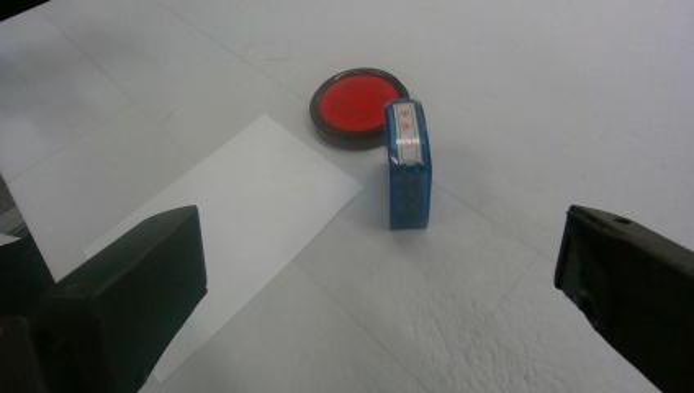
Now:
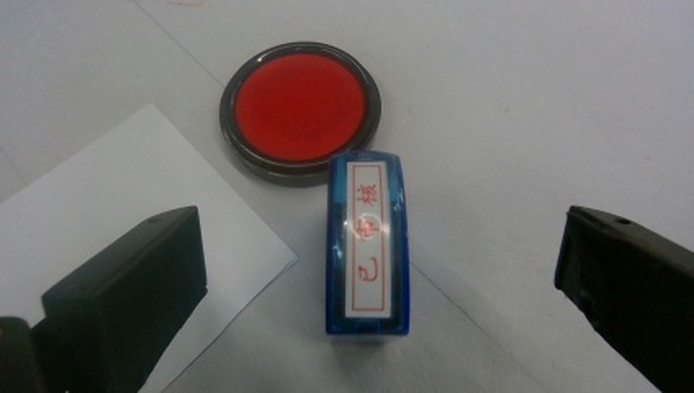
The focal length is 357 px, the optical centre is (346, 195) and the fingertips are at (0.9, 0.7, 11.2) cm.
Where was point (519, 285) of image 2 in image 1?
[511, 193]
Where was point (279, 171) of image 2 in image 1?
[349, 138]
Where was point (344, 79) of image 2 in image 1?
[386, 86]
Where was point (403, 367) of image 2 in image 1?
[438, 241]
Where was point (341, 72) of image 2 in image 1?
[383, 83]
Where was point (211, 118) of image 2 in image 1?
[303, 118]
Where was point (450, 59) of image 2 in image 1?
[454, 71]
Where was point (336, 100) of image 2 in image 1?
[382, 97]
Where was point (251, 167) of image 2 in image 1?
[331, 141]
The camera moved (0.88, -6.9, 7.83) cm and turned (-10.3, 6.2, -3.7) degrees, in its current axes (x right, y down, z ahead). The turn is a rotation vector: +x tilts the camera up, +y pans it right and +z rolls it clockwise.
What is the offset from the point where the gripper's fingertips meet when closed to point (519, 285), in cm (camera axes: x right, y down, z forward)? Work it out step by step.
Same point in image 1: (511, 193)
Lens distortion: small
Corrected for the turn = (511, 193) rotated by (10.3, -6.2, 3.7) degrees = (470, 139)
Disparity in y = 139 - 285 = -146 px
Pixels from centre = 139 - 195 = -56 px
Depth = (focal length * move down - pixels from centre * move ahead) / disparity = (357 * (-6.9) - (-56) * 7.83) / (-146) = (-2463.3 - (-438.48)) / (-146) = -2024.82 / (-146) = 13.9 cm
Right of the camera = (x - centre x) * depth / focal length = (519 - 346) * 13.9 / 357 = 6.7 cm
Down from the camera = (y - centre y) * depth / focal length = (285 - 195) * 13.9 / 357 = 3.5 cm
Offset = (right, down, depth) - fingertips = (6.7, 3.5, 13.9) - (0.9, 0.7, 11.2) = (5.8, 2.8, 2.7) cm
Would closing now pinch that exact spot? no
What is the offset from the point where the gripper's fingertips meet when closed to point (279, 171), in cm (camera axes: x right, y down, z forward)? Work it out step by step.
Same point in image 1: (349, 138)
Lens distortion: small
Corrected for the turn = (349, 138) rotated by (10.3, -6.2, 3.7) degrees = (315, 68)
Disparity in y = 68 - 171 = -103 px
Pixels from centre = 68 - 195 = -127 px
Depth = (focal length * move down - pixels from centre * move ahead) / disparity = (357 * (-6.9) - (-127) * 7.83) / (-103) = (-2463.3 - (-994.41)) / (-103) = -1468.89 / (-103) = 14.3 cm
Right of the camera = (x - centre x) * depth / focal length = (279 - 346) * 14.3 / 357 = -2.7 cm
Down from the camera = (y - centre y) * depth / focal length = (171 - 195) * 14.3 / 357 = -1.0 cm
Offset = (right, down, depth) - fingertips = (-2.7, -1.0, 14.3) - (0.9, 0.7, 11.2) = (-3.6, -1.7, 3.1) cm
Would closing now pinch that exact spot? no
